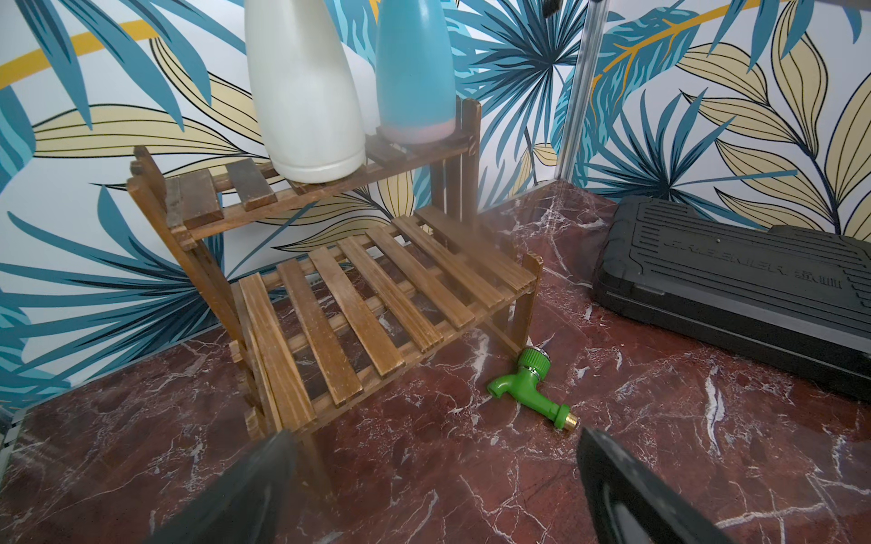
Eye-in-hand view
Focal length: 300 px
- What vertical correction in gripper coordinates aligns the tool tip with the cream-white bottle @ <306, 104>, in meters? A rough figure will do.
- 0.09 meters up
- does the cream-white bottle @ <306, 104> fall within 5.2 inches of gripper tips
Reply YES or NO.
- NO
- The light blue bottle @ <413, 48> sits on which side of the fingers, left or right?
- left
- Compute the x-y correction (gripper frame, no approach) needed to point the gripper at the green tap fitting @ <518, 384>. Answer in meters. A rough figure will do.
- 0.11 meters right, then 0.21 meters down
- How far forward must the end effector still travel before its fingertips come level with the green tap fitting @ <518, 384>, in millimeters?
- about 224 millimeters
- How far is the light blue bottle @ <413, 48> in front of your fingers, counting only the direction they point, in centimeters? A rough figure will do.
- about 27 centimeters
